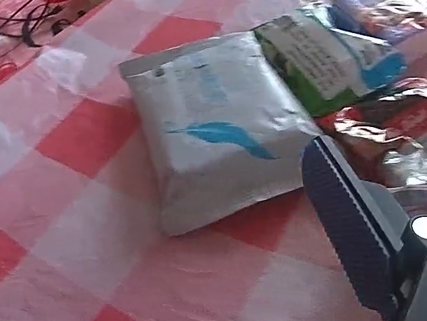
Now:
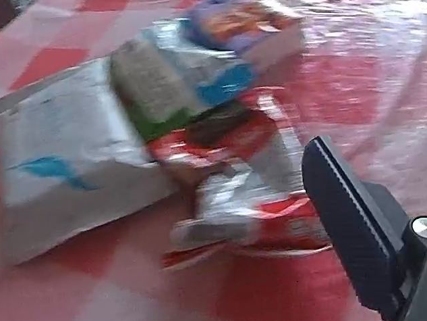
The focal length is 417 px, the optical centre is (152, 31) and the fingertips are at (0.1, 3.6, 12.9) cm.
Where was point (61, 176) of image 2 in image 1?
[237, 143]
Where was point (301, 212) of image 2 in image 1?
out of view
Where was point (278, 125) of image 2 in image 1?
out of view
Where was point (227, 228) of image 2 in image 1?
out of view
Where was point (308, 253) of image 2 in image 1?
out of view
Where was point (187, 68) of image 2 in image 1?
[353, 50]
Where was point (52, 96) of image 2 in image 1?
[205, 62]
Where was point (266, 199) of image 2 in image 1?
out of view
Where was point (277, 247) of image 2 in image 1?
out of view
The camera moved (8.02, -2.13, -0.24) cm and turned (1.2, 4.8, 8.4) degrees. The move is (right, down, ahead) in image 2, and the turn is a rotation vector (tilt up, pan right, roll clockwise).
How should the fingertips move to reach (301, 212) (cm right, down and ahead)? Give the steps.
Match in image 1: out of view, so can't triangulate
Estimated depth: about 14.1 cm
Right of the camera: about 5.7 cm
Down from the camera: about 6.9 cm
Offset = (right, down, depth) - fingertips = (5.7, 6.9, 14.1) - (0.1, 3.6, 12.9) = (5.6, 3.3, 1.2) cm
Between the fingers? no
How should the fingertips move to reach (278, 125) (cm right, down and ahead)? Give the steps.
Match in image 1: out of view, so can't triangulate
Estimated depth: about 18.9 cm
Right of the camera: about 6.0 cm
Down from the camera: about 4.5 cm
Offset = (right, down, depth) - fingertips = (6.0, 4.5, 18.9) - (0.1, 3.6, 12.9) = (5.9, 0.9, 6.0) cm
Between the fingers? no
